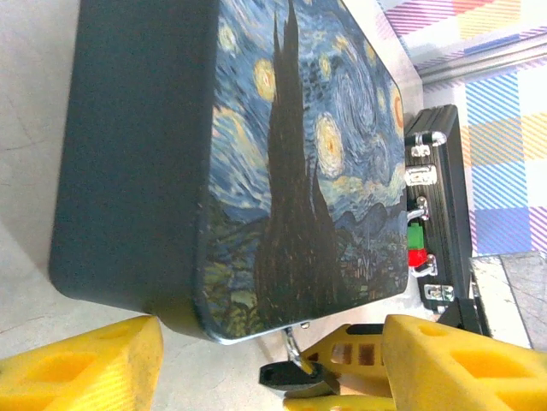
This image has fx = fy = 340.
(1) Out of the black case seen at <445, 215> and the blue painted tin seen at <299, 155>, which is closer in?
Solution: The blue painted tin
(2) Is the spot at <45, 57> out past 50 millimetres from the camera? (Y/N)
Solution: Y
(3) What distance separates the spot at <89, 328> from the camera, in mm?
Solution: Approximately 121 millimetres
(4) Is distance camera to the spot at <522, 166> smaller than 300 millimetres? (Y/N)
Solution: N
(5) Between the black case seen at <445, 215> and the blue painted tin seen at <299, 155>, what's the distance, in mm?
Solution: Approximately 434 millimetres
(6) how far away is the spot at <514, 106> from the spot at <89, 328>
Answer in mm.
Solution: Approximately 796 millimetres
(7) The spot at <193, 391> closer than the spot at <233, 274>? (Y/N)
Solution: N
